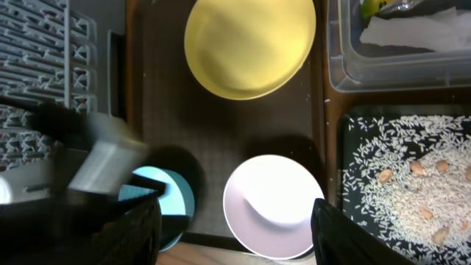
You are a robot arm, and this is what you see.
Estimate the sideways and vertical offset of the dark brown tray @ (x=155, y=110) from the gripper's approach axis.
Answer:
To center the dark brown tray @ (x=155, y=110) on the tool axis, the gripper moves 13.1 cm left and 6.1 cm down.
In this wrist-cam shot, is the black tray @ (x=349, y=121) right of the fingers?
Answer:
yes
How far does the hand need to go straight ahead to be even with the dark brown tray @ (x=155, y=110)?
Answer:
30.0 cm ahead.
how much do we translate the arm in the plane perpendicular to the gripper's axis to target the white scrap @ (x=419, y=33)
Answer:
Move the gripper 19.5 cm right and 6.2 cm up.
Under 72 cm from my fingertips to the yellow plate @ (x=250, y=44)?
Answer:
yes
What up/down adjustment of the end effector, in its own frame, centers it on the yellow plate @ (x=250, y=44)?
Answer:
The TCP, moving up or down in the gripper's frame to center on the yellow plate @ (x=250, y=44), needs to go 4.3 cm up.
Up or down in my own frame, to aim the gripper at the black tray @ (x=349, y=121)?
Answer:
In gripper coordinates, pointing straight at the black tray @ (x=349, y=121) requires the gripper to move down.
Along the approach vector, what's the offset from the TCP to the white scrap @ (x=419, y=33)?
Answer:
Around 20.0 cm to go.
